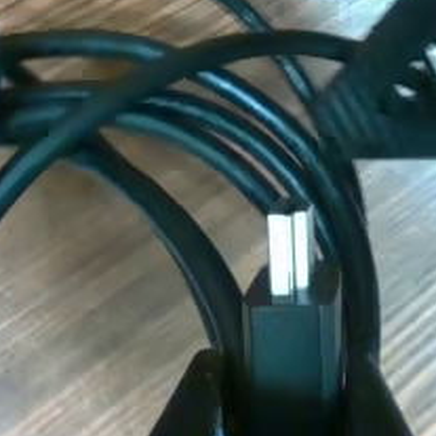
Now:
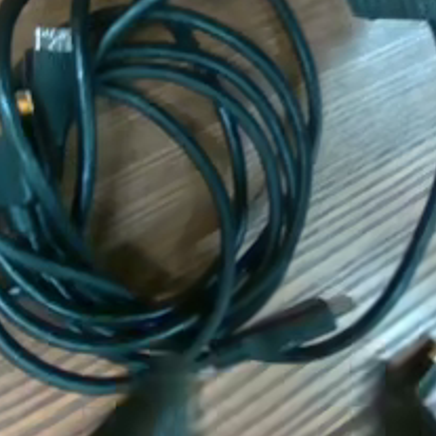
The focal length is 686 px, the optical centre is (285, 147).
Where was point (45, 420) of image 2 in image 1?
out of view
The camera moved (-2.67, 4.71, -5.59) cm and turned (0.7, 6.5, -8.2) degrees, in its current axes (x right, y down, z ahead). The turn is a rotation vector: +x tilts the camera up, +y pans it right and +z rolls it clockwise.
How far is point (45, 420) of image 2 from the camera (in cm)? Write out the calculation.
Same point in image 1: out of view, so can't triangulate
Estimated depth ≈ 22.5 cm
